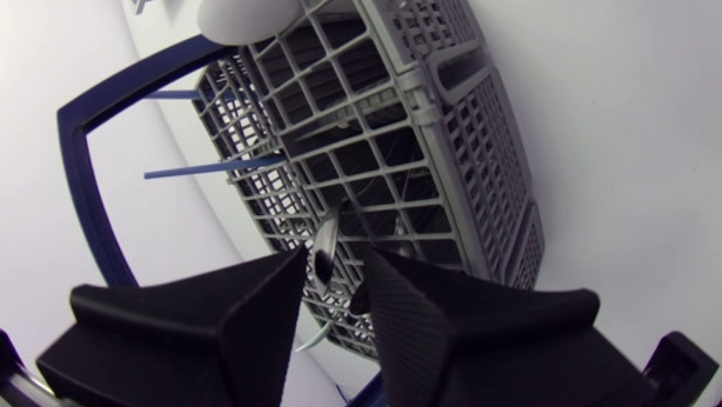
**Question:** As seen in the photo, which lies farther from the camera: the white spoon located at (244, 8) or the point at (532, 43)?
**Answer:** the point at (532, 43)

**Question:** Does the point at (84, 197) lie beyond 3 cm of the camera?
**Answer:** yes

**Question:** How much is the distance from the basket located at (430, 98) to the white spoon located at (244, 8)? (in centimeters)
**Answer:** about 6.8 cm

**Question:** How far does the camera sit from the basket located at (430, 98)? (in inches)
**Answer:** about 3.5 in

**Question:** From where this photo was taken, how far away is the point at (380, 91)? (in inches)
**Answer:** about 3.8 in

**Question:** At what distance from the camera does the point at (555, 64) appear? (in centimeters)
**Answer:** about 14.7 cm

